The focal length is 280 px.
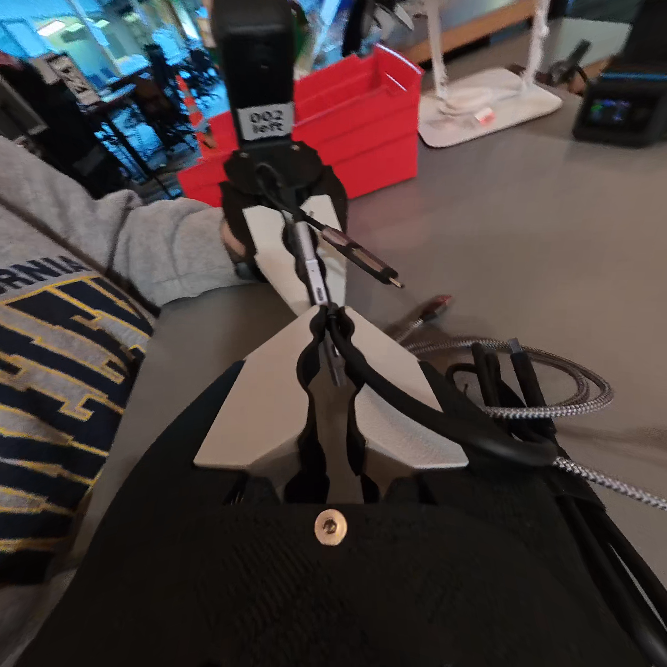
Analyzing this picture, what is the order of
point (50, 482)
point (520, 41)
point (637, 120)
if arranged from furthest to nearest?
point (520, 41) → point (637, 120) → point (50, 482)

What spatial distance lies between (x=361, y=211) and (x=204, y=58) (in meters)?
6.161

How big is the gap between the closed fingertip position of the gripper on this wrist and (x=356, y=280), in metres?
0.134

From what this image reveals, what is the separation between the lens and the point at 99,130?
2922 mm

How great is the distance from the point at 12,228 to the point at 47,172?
0.097m

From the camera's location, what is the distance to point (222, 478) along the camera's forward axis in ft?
0.204

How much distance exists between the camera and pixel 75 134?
191.6cm

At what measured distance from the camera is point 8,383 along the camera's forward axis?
0.203 meters

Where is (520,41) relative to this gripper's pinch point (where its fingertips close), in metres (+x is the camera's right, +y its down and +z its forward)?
(0.357, -0.544, 0.381)

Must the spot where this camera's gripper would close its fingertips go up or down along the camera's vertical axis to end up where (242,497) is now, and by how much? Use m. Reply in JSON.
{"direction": "down", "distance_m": 0.049}

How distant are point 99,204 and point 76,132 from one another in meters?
2.508

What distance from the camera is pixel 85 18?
4.046 metres

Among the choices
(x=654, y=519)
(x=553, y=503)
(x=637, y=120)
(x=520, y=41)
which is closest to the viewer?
(x=553, y=503)

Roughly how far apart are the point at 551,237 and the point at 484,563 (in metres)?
0.278

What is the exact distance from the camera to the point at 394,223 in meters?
0.315

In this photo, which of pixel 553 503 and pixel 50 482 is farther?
pixel 50 482

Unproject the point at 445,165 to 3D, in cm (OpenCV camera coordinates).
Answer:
(14.2, -21.4, 35.6)

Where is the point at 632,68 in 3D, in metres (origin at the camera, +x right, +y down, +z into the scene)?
(0.275, -0.244, 0.257)

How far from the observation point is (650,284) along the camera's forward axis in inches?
7.50

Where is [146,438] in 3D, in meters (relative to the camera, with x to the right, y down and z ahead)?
(-0.161, 0.090, 0.240)

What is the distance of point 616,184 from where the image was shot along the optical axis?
0.252 meters

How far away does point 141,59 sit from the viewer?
4161 millimetres

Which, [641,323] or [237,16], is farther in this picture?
[641,323]

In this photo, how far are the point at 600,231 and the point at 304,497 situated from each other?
0.999 feet

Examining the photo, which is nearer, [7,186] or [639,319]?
[639,319]

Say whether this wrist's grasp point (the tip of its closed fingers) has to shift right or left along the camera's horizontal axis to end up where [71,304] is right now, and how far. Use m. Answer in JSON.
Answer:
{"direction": "left", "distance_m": 0.245}

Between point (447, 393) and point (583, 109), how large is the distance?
1.272 feet
